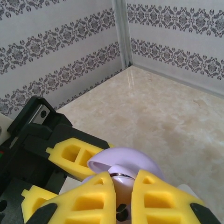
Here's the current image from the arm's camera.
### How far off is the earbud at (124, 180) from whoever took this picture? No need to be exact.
About 83 mm.

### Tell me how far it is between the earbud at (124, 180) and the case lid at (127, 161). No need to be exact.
About 16 mm.

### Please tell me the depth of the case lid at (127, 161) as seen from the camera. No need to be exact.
About 98 mm.

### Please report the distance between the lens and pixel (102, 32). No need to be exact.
About 743 mm.

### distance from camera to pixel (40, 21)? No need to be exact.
About 587 mm.

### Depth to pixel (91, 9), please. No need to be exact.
About 672 mm.

